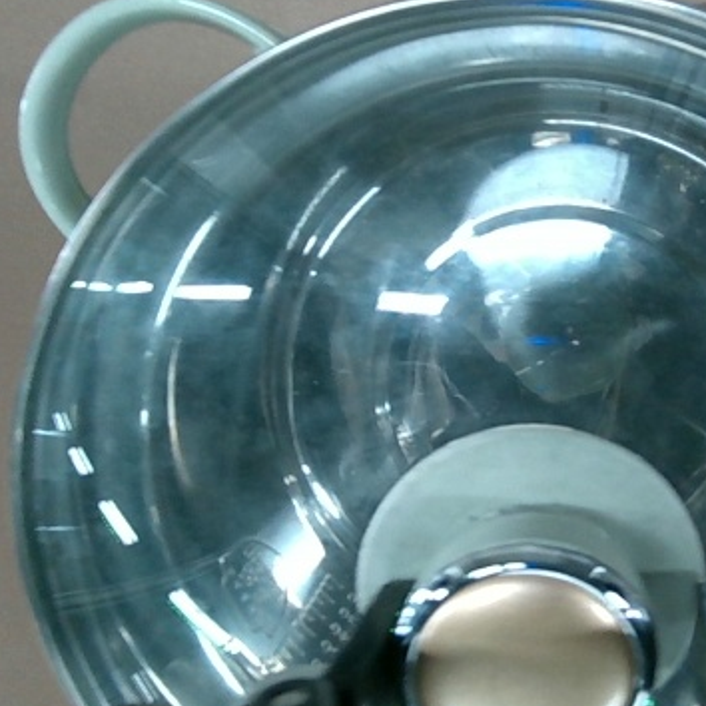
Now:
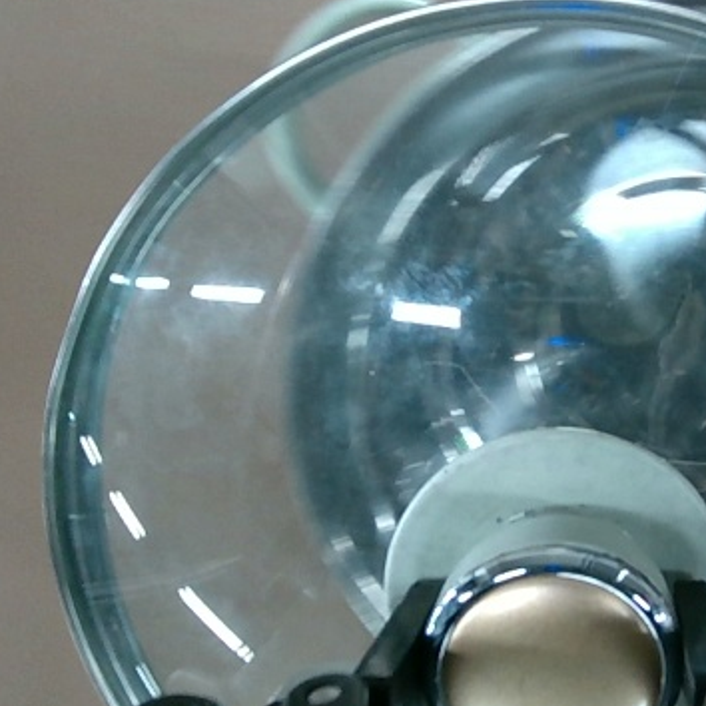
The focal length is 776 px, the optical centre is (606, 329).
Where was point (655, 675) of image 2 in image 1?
moved
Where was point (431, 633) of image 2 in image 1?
moved
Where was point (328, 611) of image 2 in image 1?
out of view
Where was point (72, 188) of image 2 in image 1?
out of view
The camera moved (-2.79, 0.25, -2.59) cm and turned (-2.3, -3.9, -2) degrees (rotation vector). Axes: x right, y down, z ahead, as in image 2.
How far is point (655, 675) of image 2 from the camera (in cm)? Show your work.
Same point in image 1: it moved, so can't triangulate
Depth ≈ 13.7 cm
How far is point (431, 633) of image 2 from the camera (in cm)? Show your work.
Same point in image 1: it moved, so can't triangulate
Depth ≈ 13.6 cm
